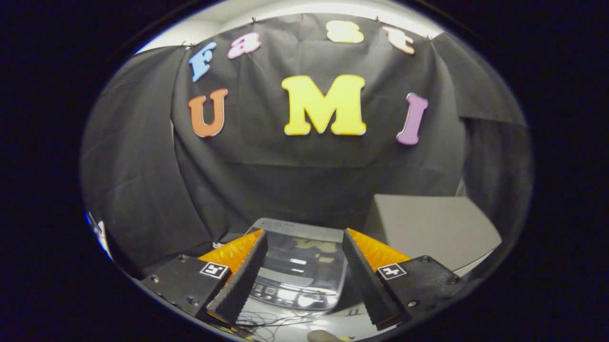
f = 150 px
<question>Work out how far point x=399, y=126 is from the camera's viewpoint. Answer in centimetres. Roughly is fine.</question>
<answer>60 centimetres</answer>
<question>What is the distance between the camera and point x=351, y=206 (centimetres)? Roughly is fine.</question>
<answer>80 centimetres</answer>
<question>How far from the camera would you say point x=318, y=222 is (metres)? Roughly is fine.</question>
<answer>0.86 metres</answer>
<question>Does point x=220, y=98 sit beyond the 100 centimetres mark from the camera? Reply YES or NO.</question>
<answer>NO</answer>
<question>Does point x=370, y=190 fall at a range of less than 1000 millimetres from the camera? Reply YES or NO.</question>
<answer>YES</answer>
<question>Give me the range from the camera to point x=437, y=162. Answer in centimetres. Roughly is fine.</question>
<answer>60 centimetres</answer>
